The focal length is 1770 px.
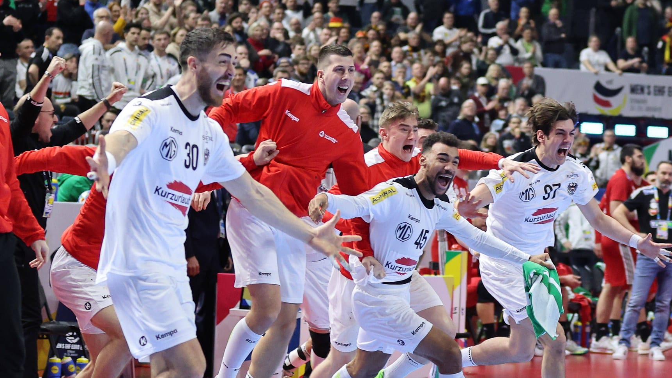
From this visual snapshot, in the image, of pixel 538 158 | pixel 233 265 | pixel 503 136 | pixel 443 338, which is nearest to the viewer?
pixel 443 338

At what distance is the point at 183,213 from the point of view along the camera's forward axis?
9233 millimetres

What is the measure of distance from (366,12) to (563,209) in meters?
25.8

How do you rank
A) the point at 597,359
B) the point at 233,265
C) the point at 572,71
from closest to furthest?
the point at 233,265 → the point at 597,359 → the point at 572,71

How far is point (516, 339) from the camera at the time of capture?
1404 centimetres

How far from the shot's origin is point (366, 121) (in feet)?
87.0

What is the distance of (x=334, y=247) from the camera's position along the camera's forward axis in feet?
30.3

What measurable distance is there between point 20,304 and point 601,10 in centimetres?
3680

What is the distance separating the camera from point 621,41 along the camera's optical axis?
1727 inches

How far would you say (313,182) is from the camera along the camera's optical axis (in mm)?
13291

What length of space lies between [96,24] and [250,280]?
1304 cm

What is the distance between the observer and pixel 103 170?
25.9ft

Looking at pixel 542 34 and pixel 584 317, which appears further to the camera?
pixel 542 34

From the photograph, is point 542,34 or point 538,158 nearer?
point 538,158

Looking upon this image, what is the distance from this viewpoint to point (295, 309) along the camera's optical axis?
13171 mm

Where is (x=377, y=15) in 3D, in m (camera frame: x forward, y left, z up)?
(37.04, -0.88, 3.63)

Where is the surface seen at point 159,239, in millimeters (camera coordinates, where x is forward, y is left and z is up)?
(8873, 884, -253)

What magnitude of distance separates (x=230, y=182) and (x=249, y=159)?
3171mm

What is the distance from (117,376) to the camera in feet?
39.7

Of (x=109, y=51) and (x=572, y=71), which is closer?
(x=109, y=51)

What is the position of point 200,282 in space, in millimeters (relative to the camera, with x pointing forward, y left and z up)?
(18304, 1394, -968)

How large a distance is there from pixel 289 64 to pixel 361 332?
15257 millimetres

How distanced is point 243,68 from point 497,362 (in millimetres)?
12515
